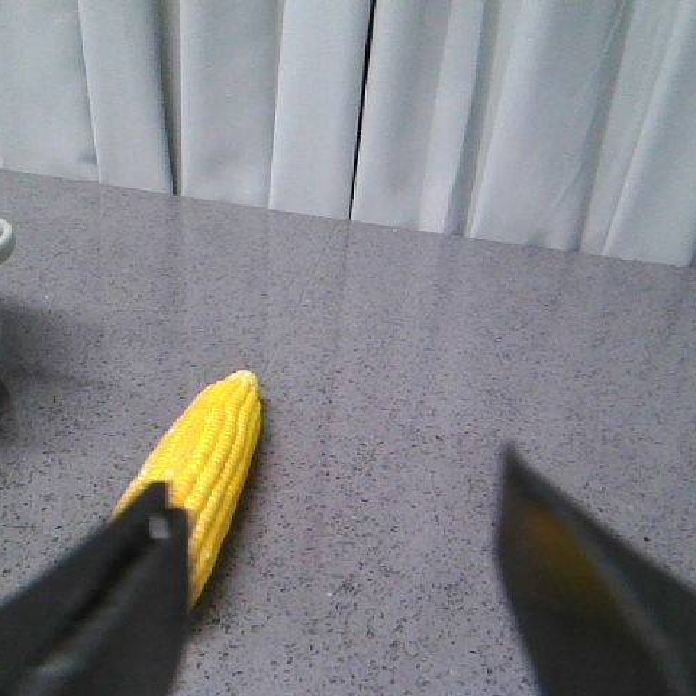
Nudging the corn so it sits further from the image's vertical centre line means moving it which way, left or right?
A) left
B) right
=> A) left
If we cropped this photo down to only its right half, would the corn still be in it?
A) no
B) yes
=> A) no
